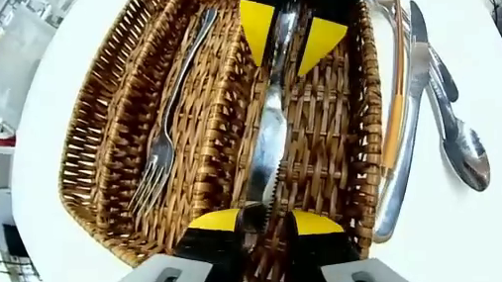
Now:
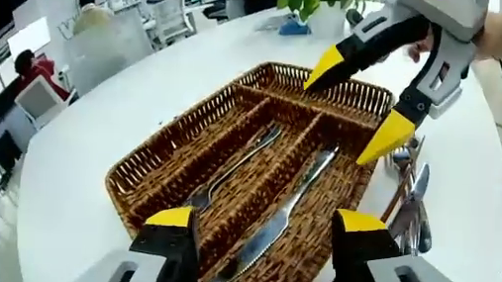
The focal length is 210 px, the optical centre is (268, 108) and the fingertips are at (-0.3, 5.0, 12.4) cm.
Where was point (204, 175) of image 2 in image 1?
[149, 115]
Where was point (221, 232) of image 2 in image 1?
[209, 184]
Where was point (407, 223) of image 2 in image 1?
[426, 73]
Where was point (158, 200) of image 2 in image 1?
[116, 185]
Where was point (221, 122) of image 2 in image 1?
[141, 41]
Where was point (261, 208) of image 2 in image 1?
[241, 116]
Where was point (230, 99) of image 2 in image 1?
[141, 11]
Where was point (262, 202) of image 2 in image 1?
[238, 107]
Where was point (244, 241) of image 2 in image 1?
[244, 175]
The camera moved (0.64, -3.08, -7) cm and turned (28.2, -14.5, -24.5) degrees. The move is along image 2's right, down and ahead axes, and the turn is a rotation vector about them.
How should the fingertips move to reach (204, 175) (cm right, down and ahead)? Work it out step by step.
Match in image 1: (149, 115)
Lens distortion: too large to triangulate
Depth ~ 23.7 cm
Right of the camera ~ -7.7 cm
Down from the camera ~ 8.2 cm
Offset = (right, down, depth) - fingertips = (-7.7, 8.2, 23.7) - (-0.3, 5.0, 12.4) = (-7.4, 3.2, 11.3) cm
Between the fingers? no
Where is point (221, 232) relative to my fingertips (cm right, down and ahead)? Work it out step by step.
Match in image 1: (209, 184)
Lens distortion: too large to triangulate
Depth ~ 15.3 cm
Right of the camera ~ -4.0 cm
Down from the camera ~ 10.6 cm
Offset = (right, down, depth) - fingertips = (-4.0, 10.6, 15.3) - (-0.3, 5.0, 12.4) = (-3.7, 5.6, 2.9) cm
Between the fingers? no
